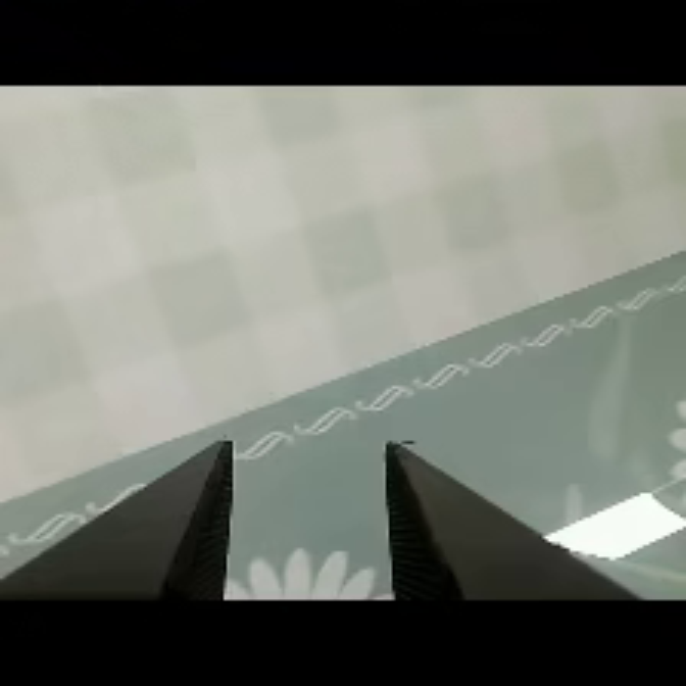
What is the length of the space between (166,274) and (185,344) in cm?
3.2

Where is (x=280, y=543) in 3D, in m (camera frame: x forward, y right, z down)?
(0.354, -0.019, 0.091)

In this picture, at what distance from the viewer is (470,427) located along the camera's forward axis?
1.269 feet

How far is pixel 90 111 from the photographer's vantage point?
310 millimetres

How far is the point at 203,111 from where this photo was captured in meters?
0.328

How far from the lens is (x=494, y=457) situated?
39.3 centimetres

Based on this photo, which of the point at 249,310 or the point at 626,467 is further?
the point at 626,467

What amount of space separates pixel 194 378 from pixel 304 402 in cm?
5.5

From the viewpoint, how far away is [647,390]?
0.426 metres

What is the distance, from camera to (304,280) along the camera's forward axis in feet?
1.149

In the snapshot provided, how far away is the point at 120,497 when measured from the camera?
0.327 m

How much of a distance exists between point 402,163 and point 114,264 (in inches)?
5.87

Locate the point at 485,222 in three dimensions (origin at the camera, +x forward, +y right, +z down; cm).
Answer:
(38.3, 8.6, -6.9)

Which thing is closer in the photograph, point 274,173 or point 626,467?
point 274,173

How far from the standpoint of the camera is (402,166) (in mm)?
366

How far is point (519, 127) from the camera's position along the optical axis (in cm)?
38.7

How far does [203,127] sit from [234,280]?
0.227 feet

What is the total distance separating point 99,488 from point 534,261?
249 mm

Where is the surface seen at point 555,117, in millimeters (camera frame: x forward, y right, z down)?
(394, 127, -127)

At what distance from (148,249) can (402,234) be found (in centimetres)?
12.6

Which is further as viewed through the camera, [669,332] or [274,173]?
[669,332]
